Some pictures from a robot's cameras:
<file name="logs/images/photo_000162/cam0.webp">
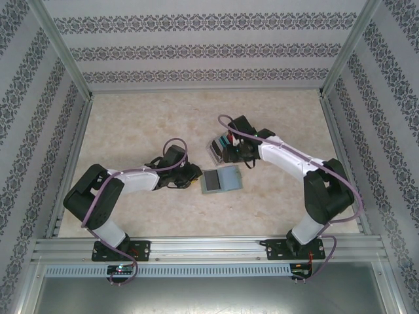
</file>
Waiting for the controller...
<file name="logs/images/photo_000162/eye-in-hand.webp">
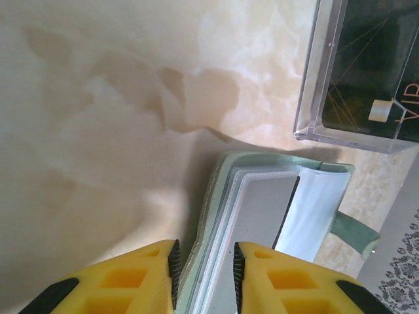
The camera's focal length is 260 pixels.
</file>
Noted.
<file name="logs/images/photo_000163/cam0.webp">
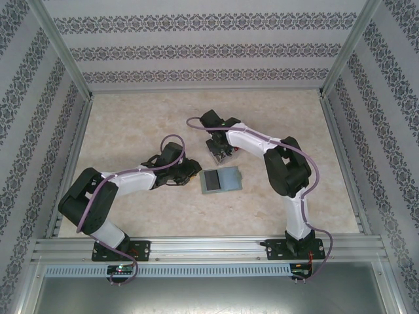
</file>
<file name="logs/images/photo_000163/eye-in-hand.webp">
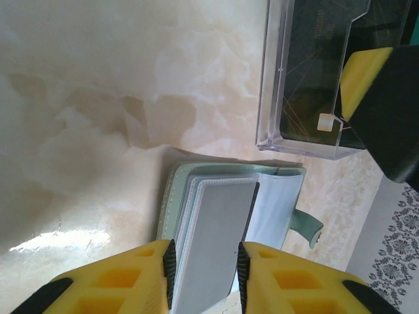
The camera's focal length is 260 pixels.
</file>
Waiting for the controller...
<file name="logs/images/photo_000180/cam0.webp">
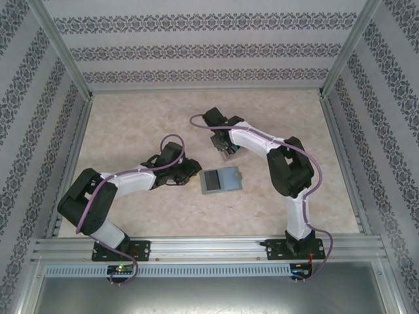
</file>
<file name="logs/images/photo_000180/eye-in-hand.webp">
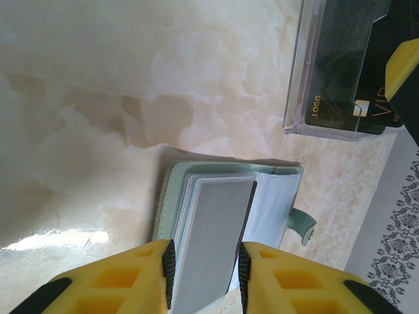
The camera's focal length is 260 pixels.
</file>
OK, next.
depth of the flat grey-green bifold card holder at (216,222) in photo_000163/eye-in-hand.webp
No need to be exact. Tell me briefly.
Looks like 0.14 m.
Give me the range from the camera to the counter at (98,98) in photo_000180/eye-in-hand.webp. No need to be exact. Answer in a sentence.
Its depth is about 0.10 m.
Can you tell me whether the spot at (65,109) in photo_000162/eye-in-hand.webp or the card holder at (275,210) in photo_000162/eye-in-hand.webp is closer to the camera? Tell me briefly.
Should be the spot at (65,109) in photo_000162/eye-in-hand.webp.
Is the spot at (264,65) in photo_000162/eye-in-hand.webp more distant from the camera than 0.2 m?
No.
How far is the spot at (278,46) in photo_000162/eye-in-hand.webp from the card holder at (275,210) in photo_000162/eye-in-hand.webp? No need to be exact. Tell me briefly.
0.08 m or so.
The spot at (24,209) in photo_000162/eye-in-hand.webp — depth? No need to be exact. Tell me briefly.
0.07 m.
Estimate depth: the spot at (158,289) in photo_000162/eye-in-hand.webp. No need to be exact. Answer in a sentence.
The camera is 0.06 m from the spot at (158,289) in photo_000162/eye-in-hand.webp.
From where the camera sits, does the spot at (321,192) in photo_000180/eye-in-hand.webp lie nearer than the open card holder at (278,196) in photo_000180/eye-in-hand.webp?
No.
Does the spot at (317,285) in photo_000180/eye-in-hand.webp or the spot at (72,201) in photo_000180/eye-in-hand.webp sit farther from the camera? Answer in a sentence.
It would be the spot at (72,201) in photo_000180/eye-in-hand.webp.
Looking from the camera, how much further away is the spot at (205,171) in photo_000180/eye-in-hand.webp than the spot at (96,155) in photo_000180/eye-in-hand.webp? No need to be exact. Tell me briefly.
Close to 0.04 m.
